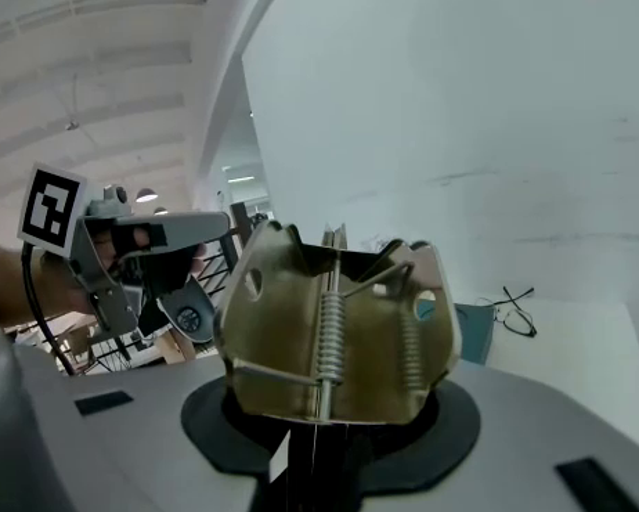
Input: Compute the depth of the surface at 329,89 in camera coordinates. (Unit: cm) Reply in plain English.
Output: The surface at 329,89 lies at roughly 59.9 cm from the camera.
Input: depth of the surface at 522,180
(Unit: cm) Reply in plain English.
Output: From the lens, the surface at 522,180 is about 29.2 cm away.
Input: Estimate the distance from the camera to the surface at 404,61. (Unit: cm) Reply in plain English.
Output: Looking through the camera, the surface at 404,61 is about 37.3 cm away.
